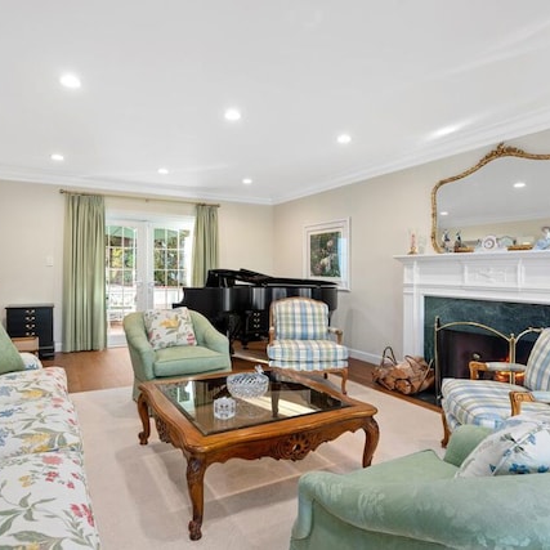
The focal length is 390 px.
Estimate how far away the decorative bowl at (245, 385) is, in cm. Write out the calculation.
Edge pixels: (226, 385), (269, 384)
Real span: about 28.8 cm
Span in pixels = sqrt((269 - 226)^2 + (385 - 384)^2) = 43 px
Distance from the camera = focal length * real span / span in pixels = 390 * 28.8 / 43 = 261.2 cm
